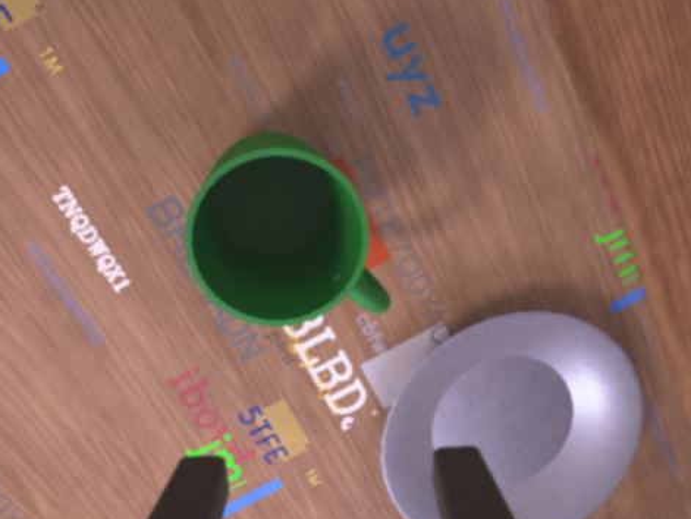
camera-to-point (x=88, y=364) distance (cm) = 35.5
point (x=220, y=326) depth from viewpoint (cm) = 36.2
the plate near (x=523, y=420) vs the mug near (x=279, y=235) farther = plate
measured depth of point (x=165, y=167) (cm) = 33.0
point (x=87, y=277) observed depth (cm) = 34.0
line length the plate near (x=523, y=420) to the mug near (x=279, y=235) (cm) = 22.4
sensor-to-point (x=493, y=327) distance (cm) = 36.8
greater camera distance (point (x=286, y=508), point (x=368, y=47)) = point (x=286, y=508)
